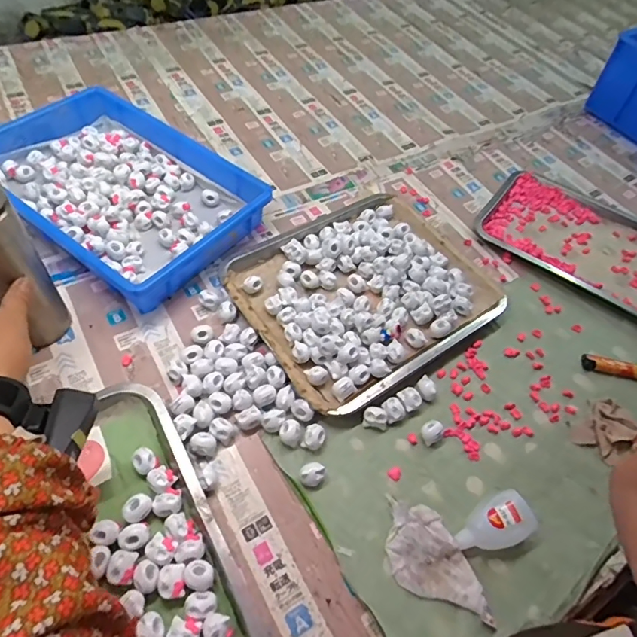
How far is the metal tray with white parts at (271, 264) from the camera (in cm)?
59.7
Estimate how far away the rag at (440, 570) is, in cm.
43.7
